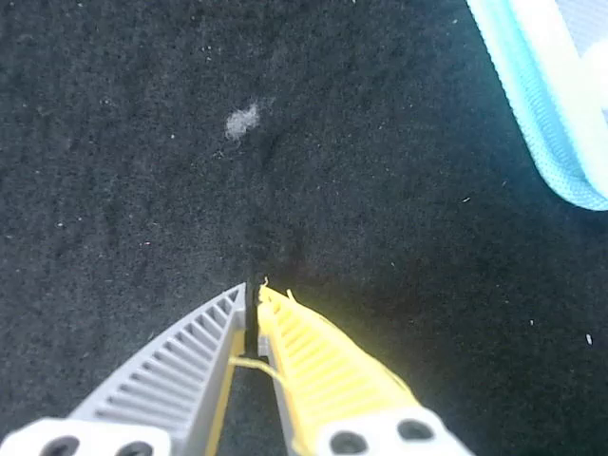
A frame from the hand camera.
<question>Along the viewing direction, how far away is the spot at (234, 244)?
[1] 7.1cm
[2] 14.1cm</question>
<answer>[2] 14.1cm</answer>
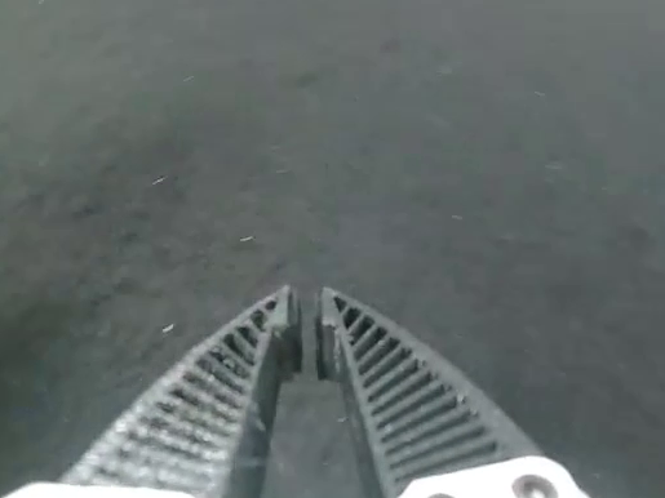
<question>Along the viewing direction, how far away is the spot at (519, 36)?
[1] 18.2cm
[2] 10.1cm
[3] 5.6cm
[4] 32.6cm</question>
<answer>[4] 32.6cm</answer>
